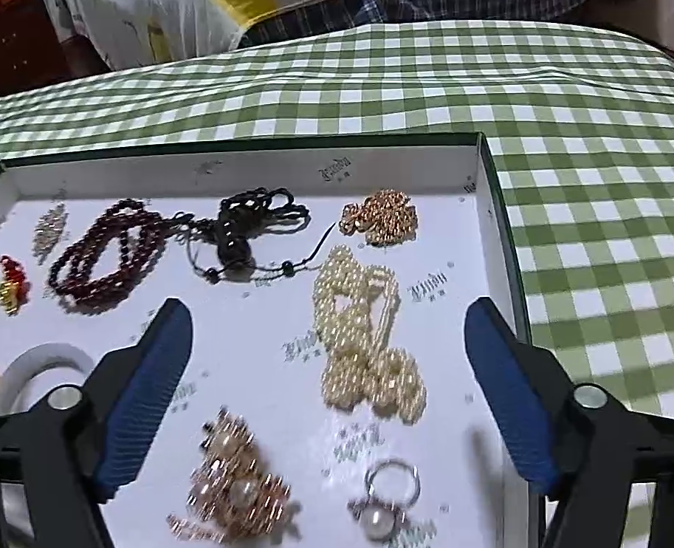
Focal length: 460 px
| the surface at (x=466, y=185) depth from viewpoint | 23 cm |
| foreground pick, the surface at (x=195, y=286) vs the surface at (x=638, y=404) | The surface at (x=638, y=404) |
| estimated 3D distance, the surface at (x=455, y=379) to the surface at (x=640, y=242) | 12 cm |
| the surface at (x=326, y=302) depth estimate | 20 cm |
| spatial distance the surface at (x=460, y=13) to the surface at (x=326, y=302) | 66 cm |
